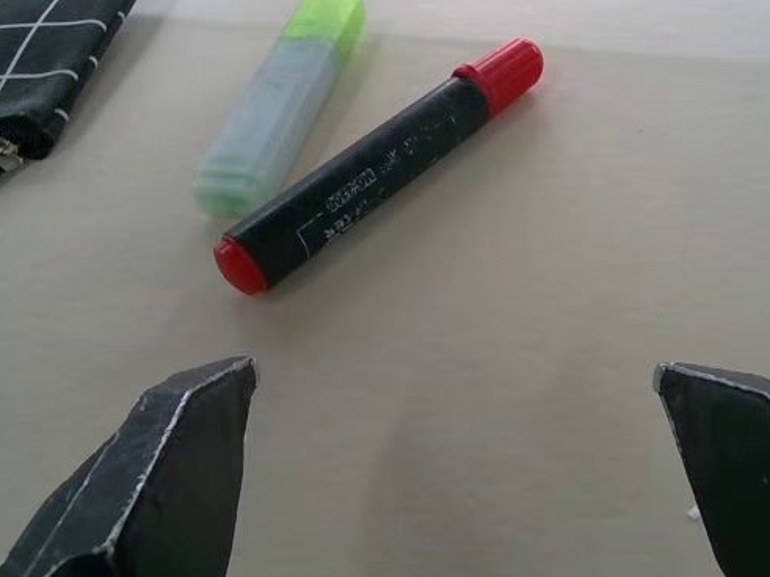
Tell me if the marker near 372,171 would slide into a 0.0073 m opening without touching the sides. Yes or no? no
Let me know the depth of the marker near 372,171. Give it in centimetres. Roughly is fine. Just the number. 17
